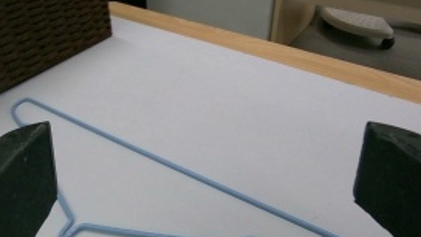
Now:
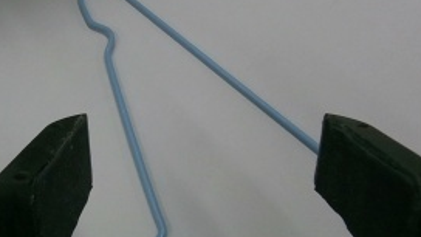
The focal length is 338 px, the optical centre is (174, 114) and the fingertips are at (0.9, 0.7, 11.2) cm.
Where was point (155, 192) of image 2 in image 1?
[66, 201]
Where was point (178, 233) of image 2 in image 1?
[82, 217]
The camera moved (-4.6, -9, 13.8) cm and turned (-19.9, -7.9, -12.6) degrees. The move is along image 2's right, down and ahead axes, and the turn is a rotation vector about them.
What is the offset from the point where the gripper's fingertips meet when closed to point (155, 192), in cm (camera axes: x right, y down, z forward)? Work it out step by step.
Match in image 1: (66, 201)
Lens distortion: small
With the camera's turn undone = (66, 201) rotated by (19.9, 7.9, 12.6) degrees = (114, 62)
Disparity in y = 62 − 192 = -130 px
Pixels from centre = 62 − 114 = -52 px
Depth = (focal length × move down − pixels from centre × move ahead) / disparity = (338 × (-9) − (-52) × 13.8) / (-130) = (-3042 − (-717.6)) / (-130) = -2324.4 / (-130) = 17.9 cm
Right of the camera = (x − centre x) × depth / focal length = (155 − 174) × 17.9 / 338 = -1.0 cm
Down from the camera = (y − centre y) × depth / focal length = (192 − 114) × 17.9 / 338 = 4.1 cm
From the fingertips = (right, down, depth) − fingertips = (-1.0, 4.1, 17.9) − (0.9, 0.7, 11.2) = (-1.9, 3.4, 6.7) cm
Would closing now pinch that exact spot? no
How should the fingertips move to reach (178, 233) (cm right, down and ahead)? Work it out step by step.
Match in image 1: (82, 217)
Lens distortion: small
With the camera's turn undone = (82, 217) rotated by (19.9, 7.9, 12.6) degrees = (126, 80)
Disparity in y = 80 − 233 = -153 px
Pixels from centre = 80 − 114 = -34 px
Depth = (focal length × move down − pixels from centre × move ahead) / disparity = (338 × (-9) − (-34) × 13.8) / (-153) = (-3042 − (-469.2)) / (-153) = -2572.8 / (-153) = 16.8 cm
Right of the camera = (x − centre x) × depth / focal length = (178 − 174) × 16.8 / 338 = 0.2 cm
Down from the camera = (y − centre y) × depth / focal length = (233 − 114) × 16.8 / 338 = 5.9 cm
From the fingertips = (right, down, depth) − fingertips = (0.2, 5.9, 16.8) − (0.9, 0.7, 11.2) = (-0.7, 5.2, 5.6) cm
Would closing now pinch that exact spot? no
